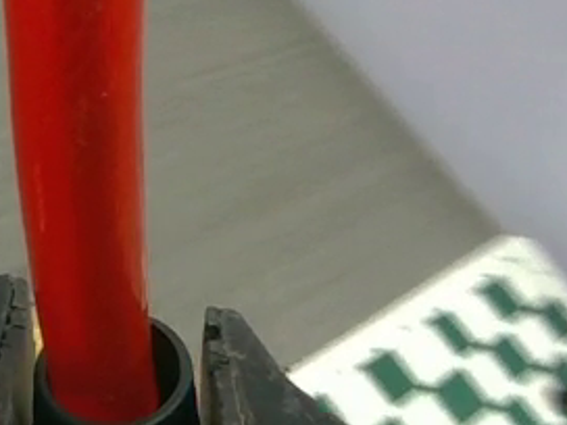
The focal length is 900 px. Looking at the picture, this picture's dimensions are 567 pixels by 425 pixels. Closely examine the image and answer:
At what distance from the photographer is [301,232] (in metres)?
0.66

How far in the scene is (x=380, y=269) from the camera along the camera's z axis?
0.67m

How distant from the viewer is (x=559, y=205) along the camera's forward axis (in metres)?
0.79

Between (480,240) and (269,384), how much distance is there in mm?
665

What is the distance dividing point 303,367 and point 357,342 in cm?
5.1

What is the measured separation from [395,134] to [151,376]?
69.2 cm

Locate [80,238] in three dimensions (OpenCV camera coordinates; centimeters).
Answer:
(-2.0, 0.3, 8.8)

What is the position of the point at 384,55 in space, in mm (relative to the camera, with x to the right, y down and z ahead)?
(86, -141, 829)

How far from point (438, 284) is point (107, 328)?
61.4cm

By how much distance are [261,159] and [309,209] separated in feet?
0.17

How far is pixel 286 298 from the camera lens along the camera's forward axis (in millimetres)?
612

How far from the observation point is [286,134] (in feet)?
2.35

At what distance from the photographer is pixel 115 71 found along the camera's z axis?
7.9cm

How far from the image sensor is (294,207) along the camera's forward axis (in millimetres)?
669

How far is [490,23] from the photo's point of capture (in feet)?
2.54

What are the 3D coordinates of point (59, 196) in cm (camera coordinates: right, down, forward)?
(-2.2, -0.2, 8.5)

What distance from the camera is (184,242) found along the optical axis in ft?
1.96
